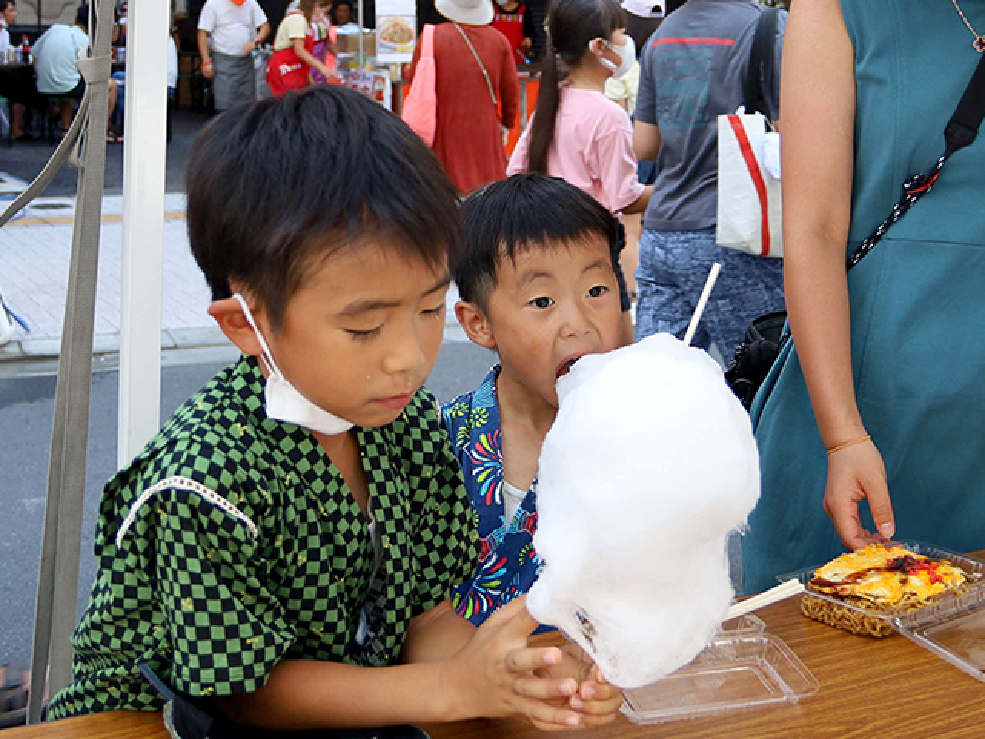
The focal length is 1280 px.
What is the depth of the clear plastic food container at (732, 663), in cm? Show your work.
Opposite edges: (621, 710), (816, 679)
Real size ≈ 21.3 cm
Apparent size = √((816 − 621)² + (710 − 679)²) = 197 px
Depth = focal length × real size / apparent size = 1280 × 21.3 / 197 = 138.4 cm
